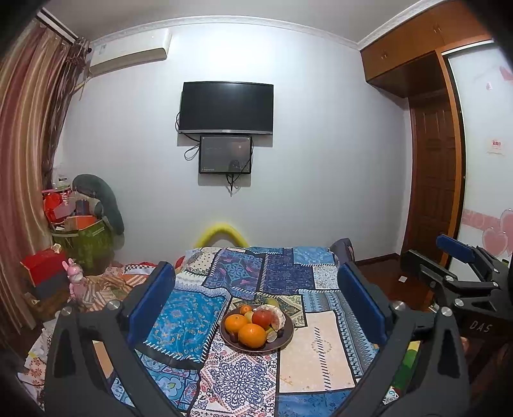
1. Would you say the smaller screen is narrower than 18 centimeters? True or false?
false
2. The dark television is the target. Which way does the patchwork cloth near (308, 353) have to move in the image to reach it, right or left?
left
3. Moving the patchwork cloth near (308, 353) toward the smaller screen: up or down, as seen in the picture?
up
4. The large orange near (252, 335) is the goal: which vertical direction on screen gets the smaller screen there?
down
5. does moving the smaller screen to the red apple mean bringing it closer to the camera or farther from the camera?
closer
